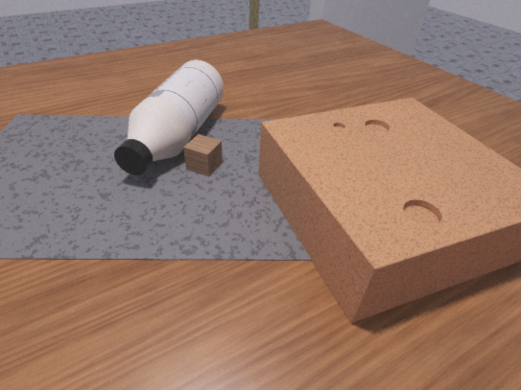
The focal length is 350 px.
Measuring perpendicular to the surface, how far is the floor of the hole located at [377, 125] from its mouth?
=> about 0.5 cm
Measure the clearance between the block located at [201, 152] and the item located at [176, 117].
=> about 0.5 cm
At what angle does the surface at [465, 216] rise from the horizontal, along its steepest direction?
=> about 0°
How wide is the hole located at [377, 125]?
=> about 2.1 cm
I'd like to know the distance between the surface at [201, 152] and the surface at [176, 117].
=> about 4.1 cm
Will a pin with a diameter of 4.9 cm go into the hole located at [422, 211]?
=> no
